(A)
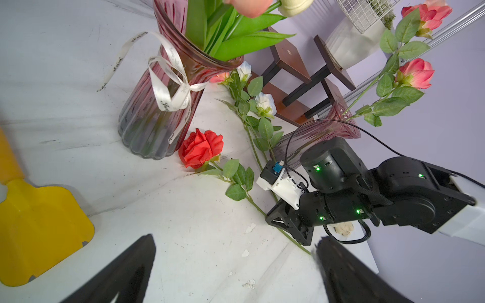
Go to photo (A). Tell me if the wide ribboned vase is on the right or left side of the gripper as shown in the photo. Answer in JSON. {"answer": "left"}
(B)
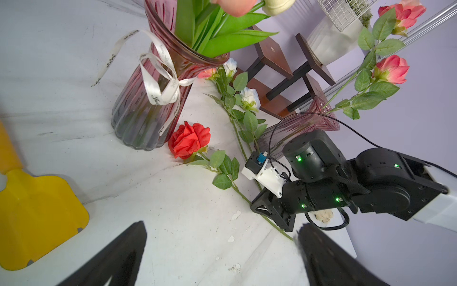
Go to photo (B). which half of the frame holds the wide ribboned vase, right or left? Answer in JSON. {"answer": "left"}
